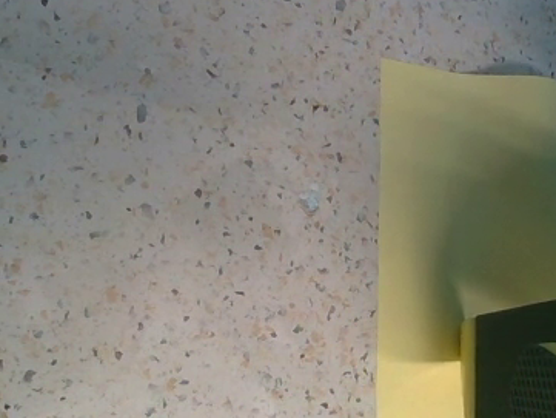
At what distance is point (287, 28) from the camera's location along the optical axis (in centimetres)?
19.9

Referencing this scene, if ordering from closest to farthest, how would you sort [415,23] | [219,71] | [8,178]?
[8,178], [219,71], [415,23]

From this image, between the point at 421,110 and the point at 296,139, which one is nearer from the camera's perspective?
the point at 296,139

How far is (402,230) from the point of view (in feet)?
0.729

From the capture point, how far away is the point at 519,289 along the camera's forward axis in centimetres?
25.2

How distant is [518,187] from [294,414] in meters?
0.131

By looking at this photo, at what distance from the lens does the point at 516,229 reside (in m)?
0.252

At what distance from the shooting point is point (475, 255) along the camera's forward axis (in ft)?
0.787

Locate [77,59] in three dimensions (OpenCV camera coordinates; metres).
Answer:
(-0.057, -0.042, 0.163)

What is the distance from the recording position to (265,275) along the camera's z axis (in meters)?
0.193

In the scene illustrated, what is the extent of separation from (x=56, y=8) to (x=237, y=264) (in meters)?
0.093

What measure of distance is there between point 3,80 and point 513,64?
20.2 cm

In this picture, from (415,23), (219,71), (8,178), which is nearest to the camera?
(8,178)

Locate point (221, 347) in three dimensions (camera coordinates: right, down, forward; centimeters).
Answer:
(-1.8, 4.1, 18.5)

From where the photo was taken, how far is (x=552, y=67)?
26.8 centimetres

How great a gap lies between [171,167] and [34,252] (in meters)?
0.046

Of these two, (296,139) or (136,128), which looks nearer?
(136,128)

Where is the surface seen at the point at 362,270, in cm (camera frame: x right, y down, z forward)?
(2.8, 2.1, 21.3)

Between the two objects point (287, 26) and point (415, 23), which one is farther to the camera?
point (415, 23)

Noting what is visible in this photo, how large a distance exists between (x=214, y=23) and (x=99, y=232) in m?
0.074

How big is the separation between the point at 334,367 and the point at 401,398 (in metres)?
0.031

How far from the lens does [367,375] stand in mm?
212

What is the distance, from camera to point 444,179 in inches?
9.19
